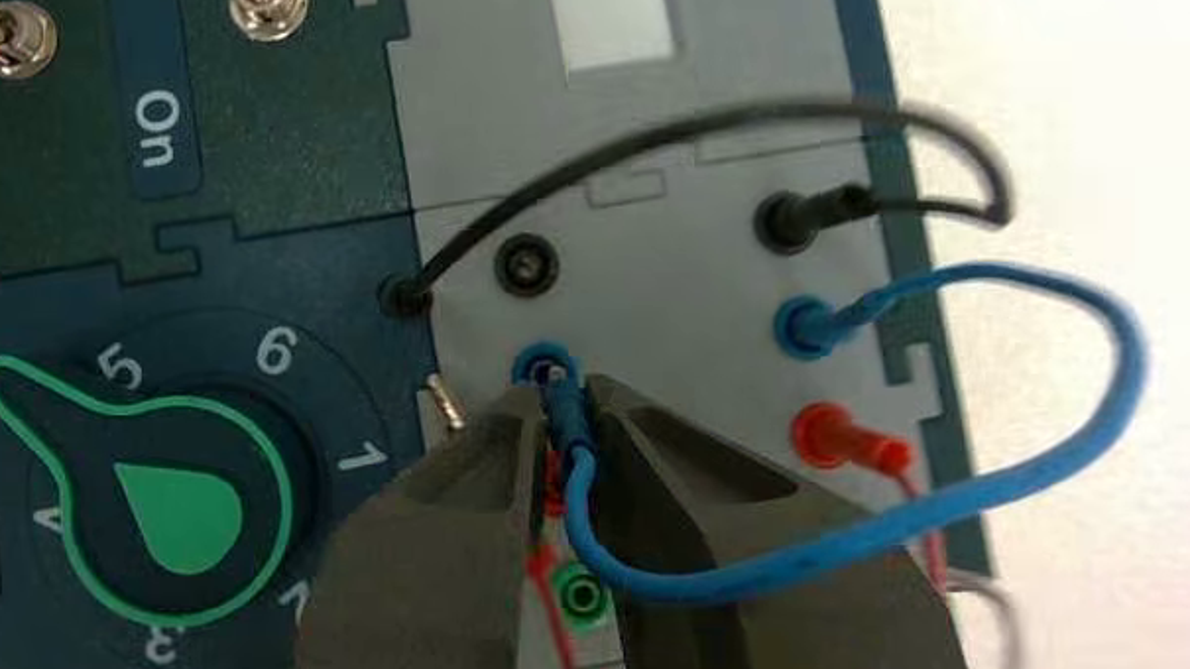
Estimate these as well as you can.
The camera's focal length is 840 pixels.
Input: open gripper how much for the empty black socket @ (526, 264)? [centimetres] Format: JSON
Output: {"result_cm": 1.4}
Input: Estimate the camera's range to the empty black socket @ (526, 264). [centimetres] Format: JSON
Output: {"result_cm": 17.5}
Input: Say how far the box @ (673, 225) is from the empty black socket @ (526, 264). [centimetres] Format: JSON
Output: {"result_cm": 3.3}
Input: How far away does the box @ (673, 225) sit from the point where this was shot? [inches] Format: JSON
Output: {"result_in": 7.0}
